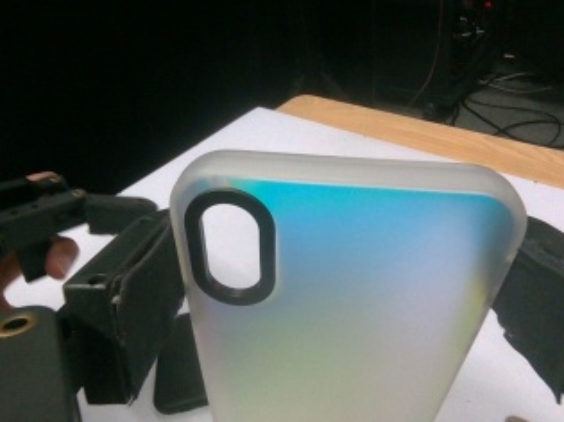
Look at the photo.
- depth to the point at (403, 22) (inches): 53.8
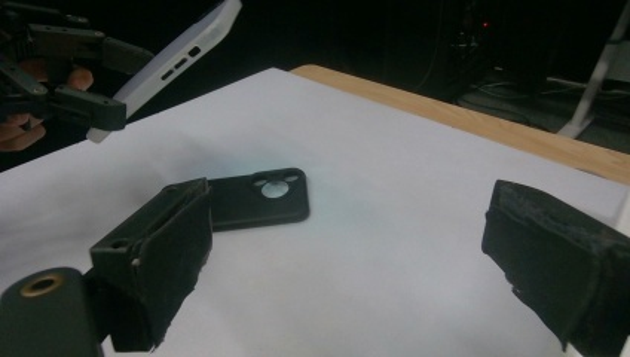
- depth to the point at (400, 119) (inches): 18.0
